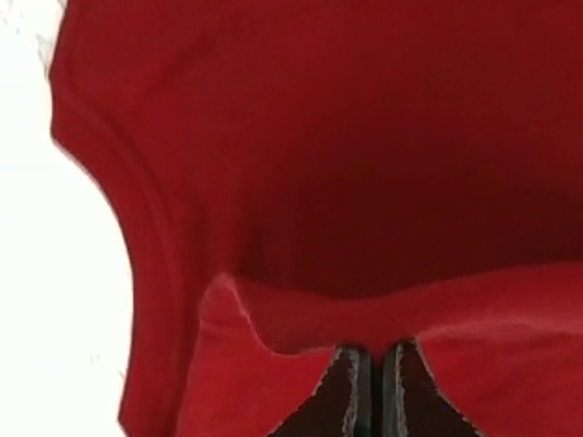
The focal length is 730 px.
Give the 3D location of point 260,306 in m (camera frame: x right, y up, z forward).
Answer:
(-0.013, -0.038, 0.314)

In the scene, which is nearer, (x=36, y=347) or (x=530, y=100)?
(x=530, y=100)

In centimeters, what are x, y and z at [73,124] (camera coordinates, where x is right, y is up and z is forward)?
(-8.9, 3.8, 31.6)

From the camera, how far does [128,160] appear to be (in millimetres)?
316

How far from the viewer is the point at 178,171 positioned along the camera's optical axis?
0.314 metres

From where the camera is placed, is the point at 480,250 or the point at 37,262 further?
the point at 37,262

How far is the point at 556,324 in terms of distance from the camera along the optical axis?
0.298 meters

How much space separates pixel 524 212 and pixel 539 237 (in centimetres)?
1.3

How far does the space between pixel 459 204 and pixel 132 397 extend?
6.83 inches

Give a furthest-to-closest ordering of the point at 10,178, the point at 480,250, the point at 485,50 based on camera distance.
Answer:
the point at 10,178, the point at 480,250, the point at 485,50

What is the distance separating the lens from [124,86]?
12.07 inches

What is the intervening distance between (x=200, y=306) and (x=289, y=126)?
0.292 ft

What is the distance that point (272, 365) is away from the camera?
322mm

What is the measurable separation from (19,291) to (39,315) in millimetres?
14

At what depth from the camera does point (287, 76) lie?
298 millimetres

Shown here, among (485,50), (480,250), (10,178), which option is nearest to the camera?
(485,50)

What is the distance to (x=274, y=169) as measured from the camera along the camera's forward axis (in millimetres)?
308

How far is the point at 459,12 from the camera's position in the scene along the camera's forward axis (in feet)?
0.925

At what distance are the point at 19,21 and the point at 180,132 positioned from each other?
0.077m

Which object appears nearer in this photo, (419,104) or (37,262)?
(419,104)

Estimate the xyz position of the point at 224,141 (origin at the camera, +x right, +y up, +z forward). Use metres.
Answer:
(-0.027, 0.031, 0.308)

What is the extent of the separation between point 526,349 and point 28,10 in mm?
252

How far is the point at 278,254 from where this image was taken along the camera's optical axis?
1.041 ft
